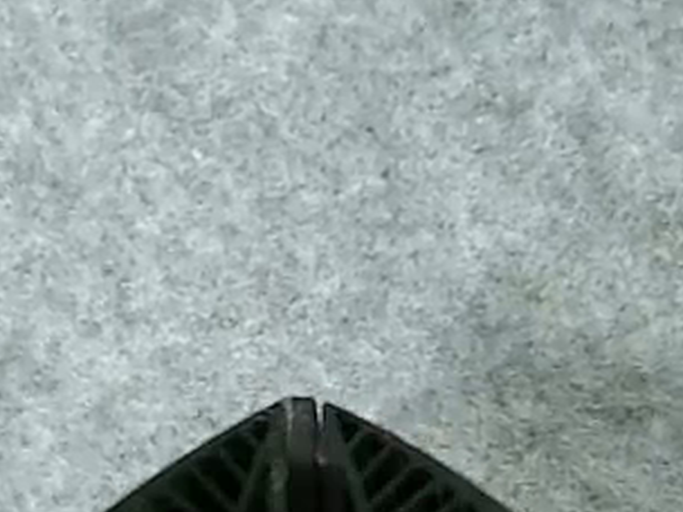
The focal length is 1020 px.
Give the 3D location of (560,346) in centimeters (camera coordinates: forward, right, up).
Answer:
(15.5, 3.3, -1.4)

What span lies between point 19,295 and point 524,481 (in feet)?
0.285

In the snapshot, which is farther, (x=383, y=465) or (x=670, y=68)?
(x=670, y=68)

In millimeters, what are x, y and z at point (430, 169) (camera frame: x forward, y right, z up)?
(152, 13, 13)

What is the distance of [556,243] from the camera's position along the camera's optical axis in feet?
0.498

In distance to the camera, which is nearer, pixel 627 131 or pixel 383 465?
pixel 383 465

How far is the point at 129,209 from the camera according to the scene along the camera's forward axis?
16.2cm

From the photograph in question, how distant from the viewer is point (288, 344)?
162 millimetres

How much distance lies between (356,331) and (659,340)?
46 mm

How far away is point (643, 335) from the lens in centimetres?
15.3

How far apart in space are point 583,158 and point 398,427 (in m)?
0.051

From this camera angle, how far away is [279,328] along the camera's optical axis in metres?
0.162

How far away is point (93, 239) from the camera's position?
164mm

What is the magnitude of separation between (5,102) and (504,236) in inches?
3.15

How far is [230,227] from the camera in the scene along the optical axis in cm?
15.9

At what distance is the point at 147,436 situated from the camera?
17.0 cm

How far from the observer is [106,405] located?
17.0 centimetres

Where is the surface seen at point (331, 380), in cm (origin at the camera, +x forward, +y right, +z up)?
(16.3, -0.2, -2.0)

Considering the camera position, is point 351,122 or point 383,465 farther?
point 351,122

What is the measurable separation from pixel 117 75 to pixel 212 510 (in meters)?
0.074

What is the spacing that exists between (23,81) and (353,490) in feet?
0.283
